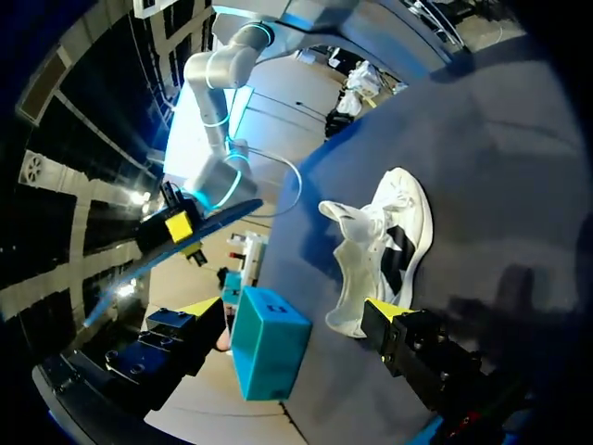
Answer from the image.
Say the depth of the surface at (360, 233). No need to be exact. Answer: It's about 24 centimeters away.
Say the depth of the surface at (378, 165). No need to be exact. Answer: It's about 42 centimeters away.
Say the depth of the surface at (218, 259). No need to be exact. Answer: It's about 237 centimeters away.
